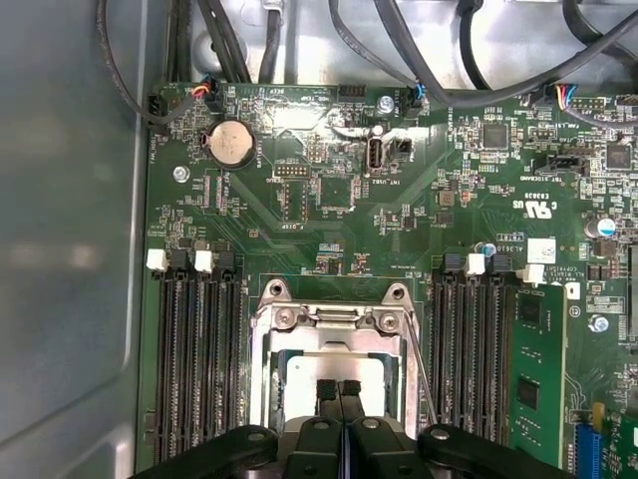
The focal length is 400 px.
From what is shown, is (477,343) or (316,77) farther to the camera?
(316,77)

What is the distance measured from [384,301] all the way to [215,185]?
9.5 cm

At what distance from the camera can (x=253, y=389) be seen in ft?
0.59

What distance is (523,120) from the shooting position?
0.604ft

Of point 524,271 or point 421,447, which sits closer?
point 421,447

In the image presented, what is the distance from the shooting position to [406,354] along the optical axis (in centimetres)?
17.8

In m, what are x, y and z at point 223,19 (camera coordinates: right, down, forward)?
(-0.046, -0.111, 0.195)

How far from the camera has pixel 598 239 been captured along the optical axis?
0.592 ft

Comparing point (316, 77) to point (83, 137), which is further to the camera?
point (316, 77)

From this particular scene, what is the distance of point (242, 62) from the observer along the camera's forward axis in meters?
0.20

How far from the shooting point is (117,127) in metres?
0.16

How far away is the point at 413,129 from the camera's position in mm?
185

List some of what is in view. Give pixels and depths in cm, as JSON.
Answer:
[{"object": "cpu cover", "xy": [300, 344], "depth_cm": 17.4}]

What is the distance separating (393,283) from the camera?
18.1 cm

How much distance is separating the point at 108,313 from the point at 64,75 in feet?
0.29

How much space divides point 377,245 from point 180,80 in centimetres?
12.9

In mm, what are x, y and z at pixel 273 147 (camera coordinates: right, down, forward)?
(-20, -45, 185)

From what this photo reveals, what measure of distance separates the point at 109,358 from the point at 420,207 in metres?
0.15
